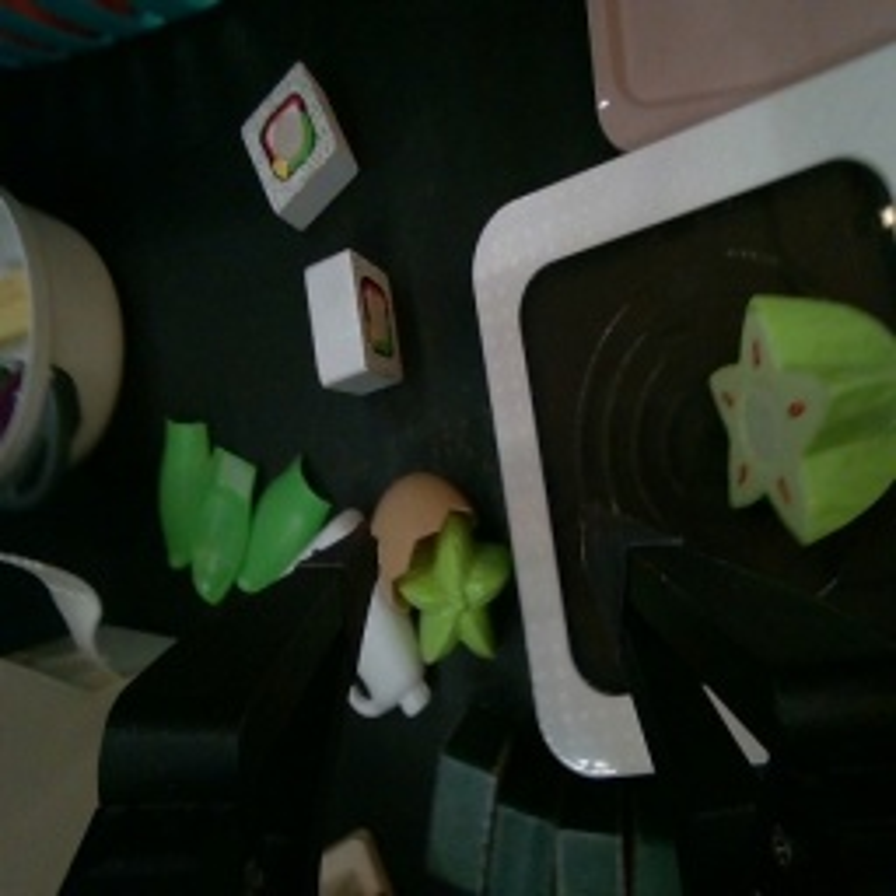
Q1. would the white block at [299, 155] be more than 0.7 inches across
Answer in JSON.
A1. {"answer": true}

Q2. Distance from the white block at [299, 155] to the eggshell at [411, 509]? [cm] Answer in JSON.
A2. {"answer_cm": 12.0}

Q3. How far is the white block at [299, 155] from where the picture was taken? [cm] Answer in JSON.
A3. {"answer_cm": 22.7}

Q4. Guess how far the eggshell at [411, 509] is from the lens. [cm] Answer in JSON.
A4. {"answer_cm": 20.7}

